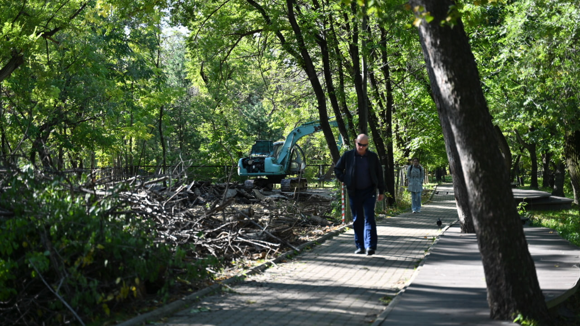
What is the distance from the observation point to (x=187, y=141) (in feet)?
186

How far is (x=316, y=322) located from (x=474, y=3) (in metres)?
3.96

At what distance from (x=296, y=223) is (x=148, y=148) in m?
42.8

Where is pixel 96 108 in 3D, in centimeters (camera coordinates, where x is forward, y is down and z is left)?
(3084, -276, 981)

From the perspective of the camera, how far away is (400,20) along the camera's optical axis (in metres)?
14.8

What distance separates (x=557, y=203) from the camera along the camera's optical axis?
2502 centimetres

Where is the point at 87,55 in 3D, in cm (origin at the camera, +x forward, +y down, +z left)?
(2939, -522, 979)

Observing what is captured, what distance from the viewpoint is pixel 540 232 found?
13.5 metres

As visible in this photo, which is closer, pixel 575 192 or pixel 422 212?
pixel 422 212

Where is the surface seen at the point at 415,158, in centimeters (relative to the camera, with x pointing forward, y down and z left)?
(2191, -18, -454)

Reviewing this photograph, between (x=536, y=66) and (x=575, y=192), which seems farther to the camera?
(x=575, y=192)

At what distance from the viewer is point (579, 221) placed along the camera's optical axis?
19297 millimetres

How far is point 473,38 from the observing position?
74.4ft

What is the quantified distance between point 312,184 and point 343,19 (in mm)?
32461

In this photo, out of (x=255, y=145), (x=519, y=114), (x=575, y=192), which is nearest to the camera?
(x=519, y=114)

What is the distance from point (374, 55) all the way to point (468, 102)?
792 inches

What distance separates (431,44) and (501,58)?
43.9 feet

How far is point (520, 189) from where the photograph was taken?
42.7 meters

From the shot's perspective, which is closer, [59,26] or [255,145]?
[59,26]

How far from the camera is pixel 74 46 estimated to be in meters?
29.8

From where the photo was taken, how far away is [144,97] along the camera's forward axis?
3862 centimetres

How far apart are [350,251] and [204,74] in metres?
14.3

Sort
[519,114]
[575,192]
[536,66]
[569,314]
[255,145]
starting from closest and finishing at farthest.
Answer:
1. [569,314]
2. [536,66]
3. [519,114]
4. [575,192]
5. [255,145]
